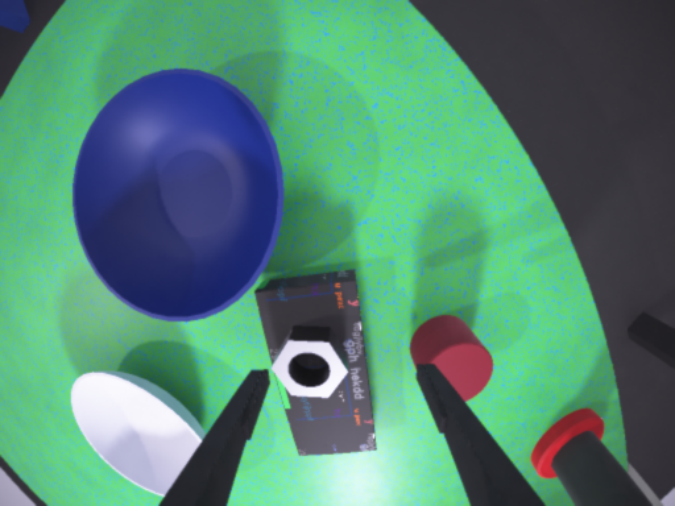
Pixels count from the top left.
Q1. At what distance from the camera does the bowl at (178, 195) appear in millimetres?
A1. 194 millimeters

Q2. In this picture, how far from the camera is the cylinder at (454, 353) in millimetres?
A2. 171 millimeters

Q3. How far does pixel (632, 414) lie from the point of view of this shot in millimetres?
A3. 1017 millimeters

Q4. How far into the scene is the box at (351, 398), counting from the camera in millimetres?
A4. 201 millimeters

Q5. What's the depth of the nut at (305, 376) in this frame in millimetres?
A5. 188 millimeters

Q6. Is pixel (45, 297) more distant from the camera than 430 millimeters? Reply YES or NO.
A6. NO

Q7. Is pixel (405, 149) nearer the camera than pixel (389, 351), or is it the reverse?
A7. pixel (405, 149)

